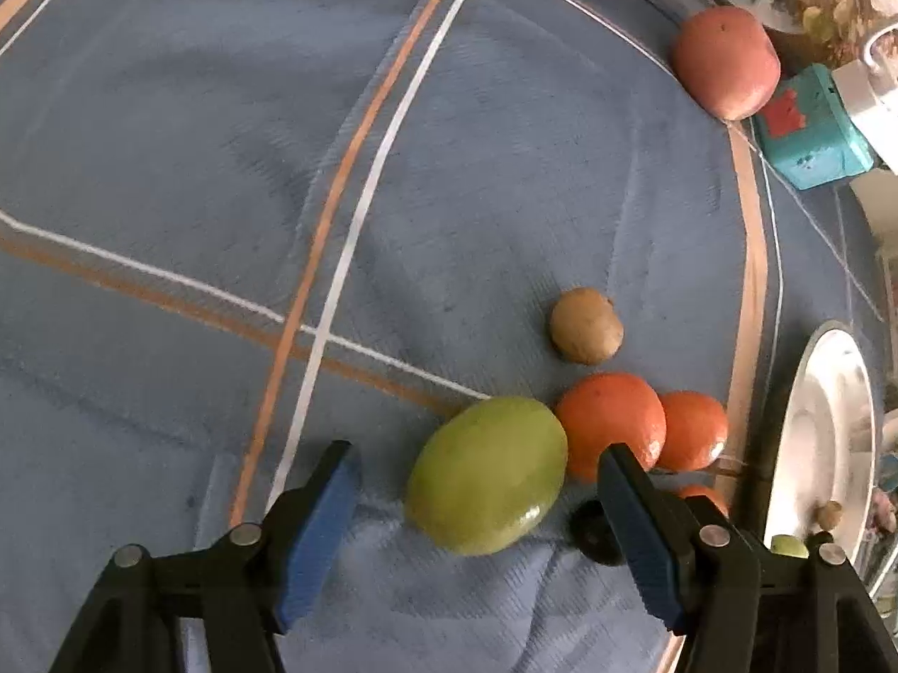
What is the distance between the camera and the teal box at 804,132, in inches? 9.3
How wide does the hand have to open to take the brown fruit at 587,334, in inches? 0.9
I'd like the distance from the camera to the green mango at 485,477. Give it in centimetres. 10.7
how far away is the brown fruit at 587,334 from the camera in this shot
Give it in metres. 0.142
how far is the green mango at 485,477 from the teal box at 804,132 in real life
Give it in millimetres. 337
